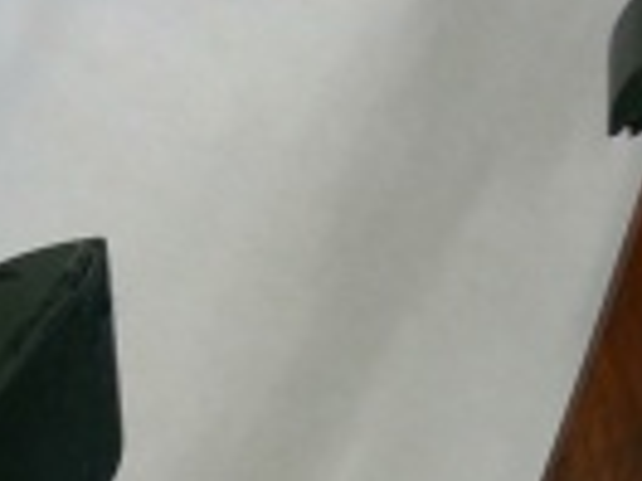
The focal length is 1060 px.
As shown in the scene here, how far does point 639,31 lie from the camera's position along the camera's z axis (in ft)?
0.499

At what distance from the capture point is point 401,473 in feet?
0.624

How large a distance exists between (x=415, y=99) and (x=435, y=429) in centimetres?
6.8

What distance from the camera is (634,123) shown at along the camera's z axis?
151mm

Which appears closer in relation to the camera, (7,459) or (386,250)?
(7,459)

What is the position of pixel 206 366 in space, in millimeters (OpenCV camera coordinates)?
(-21, 23, 196)

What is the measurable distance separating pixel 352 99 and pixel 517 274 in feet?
0.161

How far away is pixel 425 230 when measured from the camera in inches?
8.11

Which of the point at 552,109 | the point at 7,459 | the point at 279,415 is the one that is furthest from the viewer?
the point at 552,109

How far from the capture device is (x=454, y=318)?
7.88 inches

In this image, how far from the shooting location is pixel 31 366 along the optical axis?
0.263 feet

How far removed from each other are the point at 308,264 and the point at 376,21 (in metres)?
0.056

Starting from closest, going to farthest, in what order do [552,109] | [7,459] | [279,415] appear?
[7,459], [279,415], [552,109]

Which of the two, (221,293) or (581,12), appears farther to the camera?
(581,12)

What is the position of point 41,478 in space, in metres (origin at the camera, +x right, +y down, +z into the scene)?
(-0.021, 0.018, 0.083)

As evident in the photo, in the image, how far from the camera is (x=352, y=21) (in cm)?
22.2

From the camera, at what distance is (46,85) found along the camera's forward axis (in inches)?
8.47

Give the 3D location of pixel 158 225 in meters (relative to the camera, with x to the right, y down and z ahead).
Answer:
(-0.031, -0.003, 0.206)

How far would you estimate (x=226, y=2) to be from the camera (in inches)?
8.76

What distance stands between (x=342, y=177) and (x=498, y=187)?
0.102ft

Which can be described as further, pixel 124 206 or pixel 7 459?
pixel 124 206

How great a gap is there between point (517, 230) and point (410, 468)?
5.1 centimetres

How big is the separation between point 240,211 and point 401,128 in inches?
1.44
